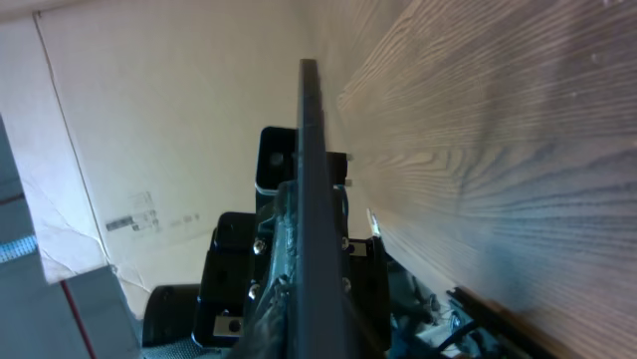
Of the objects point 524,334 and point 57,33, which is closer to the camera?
point 524,334

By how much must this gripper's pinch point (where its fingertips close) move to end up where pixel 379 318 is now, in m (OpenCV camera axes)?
(0.032, 0.034, 0.064)

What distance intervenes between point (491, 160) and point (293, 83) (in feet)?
2.158

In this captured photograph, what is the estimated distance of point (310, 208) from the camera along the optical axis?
86mm

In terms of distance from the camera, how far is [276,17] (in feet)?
2.811

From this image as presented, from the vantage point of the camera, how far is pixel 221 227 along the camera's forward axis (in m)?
0.176

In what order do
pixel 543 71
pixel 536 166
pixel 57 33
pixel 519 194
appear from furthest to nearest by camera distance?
pixel 57 33
pixel 519 194
pixel 536 166
pixel 543 71

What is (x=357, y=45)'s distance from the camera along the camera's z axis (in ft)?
1.724

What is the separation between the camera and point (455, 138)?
0.337 m

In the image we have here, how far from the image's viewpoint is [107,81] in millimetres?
841

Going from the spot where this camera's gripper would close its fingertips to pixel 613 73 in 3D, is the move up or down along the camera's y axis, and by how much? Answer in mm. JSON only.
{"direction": "up", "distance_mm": 90}

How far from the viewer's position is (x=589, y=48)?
0.574 ft

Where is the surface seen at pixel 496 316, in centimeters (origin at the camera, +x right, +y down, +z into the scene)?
(21.6, 16.6, 38.3)

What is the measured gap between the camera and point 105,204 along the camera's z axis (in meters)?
0.844

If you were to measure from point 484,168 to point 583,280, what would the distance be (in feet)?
0.383

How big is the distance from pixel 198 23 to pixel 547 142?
875 mm

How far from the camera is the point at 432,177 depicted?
423 mm

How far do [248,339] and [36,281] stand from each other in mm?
3238

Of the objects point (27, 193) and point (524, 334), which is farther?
point (27, 193)

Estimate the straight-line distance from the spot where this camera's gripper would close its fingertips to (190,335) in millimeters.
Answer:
157

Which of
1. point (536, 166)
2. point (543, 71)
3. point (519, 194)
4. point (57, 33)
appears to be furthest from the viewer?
point (57, 33)

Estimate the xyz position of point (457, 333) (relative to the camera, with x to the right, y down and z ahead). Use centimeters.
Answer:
(17.9, 19.6, 40.5)

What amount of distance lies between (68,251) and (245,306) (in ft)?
3.024

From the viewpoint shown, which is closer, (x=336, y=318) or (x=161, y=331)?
(x=336, y=318)

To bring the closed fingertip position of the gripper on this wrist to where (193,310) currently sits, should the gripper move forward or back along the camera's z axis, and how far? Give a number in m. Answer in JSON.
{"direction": "forward", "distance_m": 0.124}

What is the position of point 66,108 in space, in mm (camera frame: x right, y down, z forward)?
(-651, -181, 833)

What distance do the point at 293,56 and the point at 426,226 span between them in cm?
58.4
